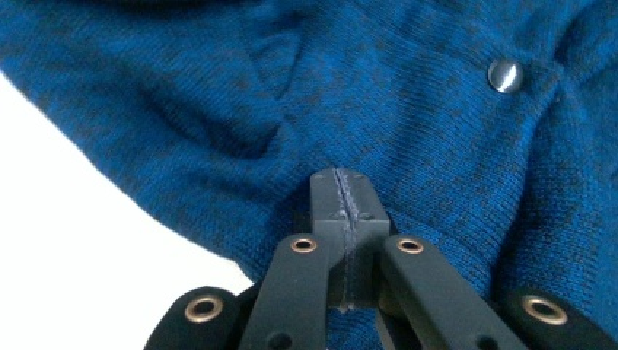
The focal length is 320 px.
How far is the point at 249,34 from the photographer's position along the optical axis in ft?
0.45

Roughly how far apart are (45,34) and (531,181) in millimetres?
175

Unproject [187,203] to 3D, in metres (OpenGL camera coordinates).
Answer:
(-0.037, -0.009, -0.096)

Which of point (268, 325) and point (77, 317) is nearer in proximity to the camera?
point (268, 325)

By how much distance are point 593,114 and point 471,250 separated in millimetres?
93

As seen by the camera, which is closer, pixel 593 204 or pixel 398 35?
pixel 593 204

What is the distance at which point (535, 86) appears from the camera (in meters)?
0.14

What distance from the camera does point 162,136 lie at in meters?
0.10

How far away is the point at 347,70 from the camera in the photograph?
13.3cm

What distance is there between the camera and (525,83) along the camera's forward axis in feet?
0.45

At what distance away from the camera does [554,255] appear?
9.4 centimetres

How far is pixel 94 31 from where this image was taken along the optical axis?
0.355 ft

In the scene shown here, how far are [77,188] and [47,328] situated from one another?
5.0 centimetres

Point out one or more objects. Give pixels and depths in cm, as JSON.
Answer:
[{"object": "garment", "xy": [407, 110], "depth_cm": 13.2}, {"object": "metal snap button", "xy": [505, 73], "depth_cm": 13.6}]

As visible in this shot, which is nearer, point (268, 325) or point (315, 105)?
point (268, 325)

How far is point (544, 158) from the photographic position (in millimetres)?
111

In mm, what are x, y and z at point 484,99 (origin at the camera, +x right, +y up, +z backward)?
(76, 32, -135)

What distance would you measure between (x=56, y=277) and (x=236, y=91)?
0.10 meters
